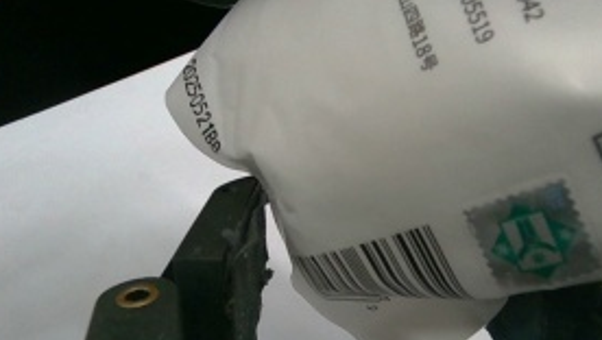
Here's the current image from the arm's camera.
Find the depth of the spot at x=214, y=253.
Around 0.074 m.

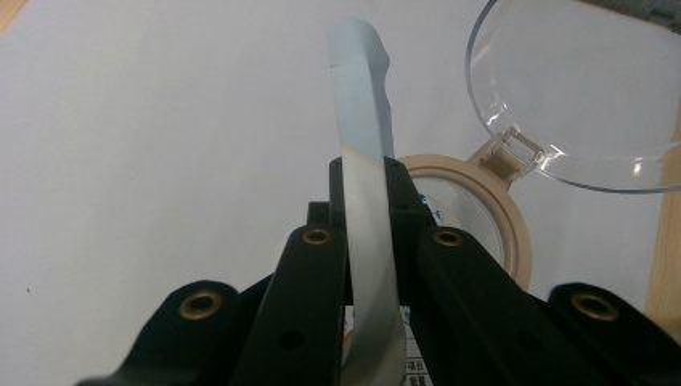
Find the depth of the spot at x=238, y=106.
Around 0.258 m.

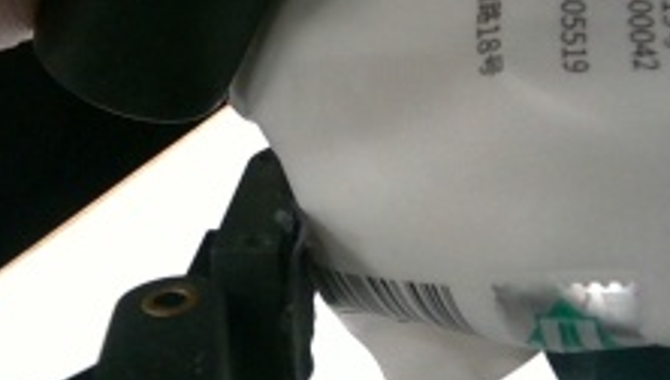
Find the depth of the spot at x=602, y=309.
Around 0.065 m.

